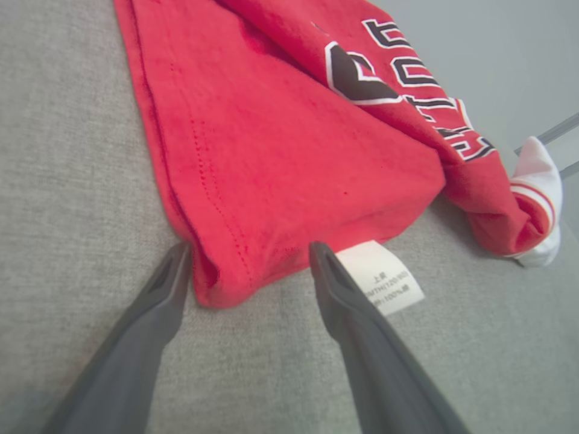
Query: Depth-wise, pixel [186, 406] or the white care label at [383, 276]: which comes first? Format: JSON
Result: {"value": "pixel [186, 406]"}
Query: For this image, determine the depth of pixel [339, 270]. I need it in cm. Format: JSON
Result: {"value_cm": 9}
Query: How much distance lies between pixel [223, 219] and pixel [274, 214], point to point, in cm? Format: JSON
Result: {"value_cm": 2}
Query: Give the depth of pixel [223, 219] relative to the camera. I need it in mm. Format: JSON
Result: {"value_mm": 102}
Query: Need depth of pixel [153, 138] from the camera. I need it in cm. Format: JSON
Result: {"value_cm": 10}
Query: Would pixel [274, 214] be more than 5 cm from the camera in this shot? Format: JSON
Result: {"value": true}
